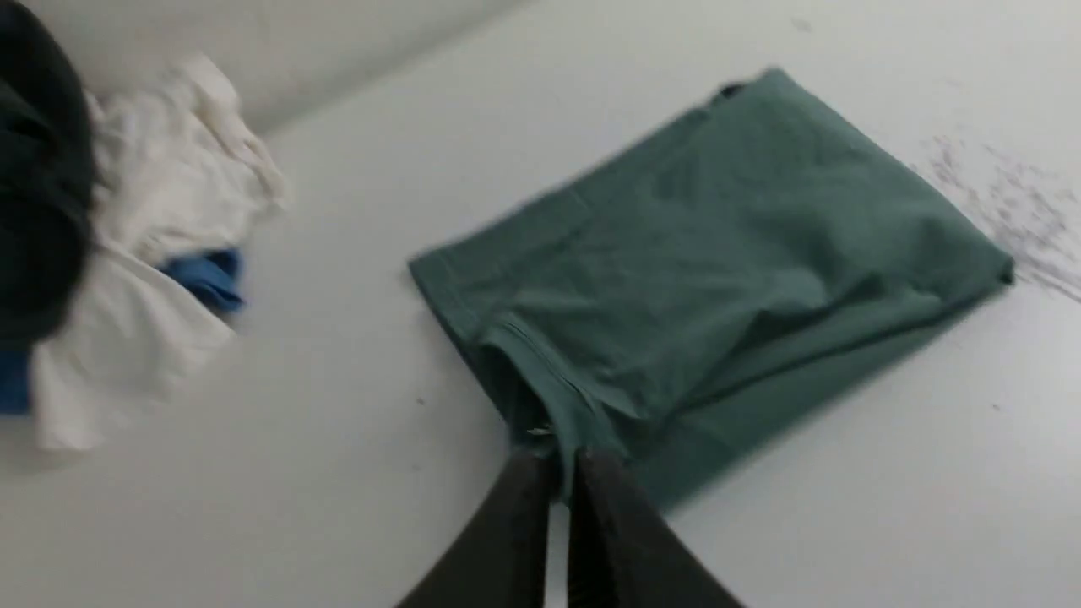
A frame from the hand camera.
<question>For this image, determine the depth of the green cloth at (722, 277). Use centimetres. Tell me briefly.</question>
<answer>Looks like 49 cm.</answer>
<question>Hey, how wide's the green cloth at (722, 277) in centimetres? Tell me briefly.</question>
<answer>Just about 31 cm.</answer>
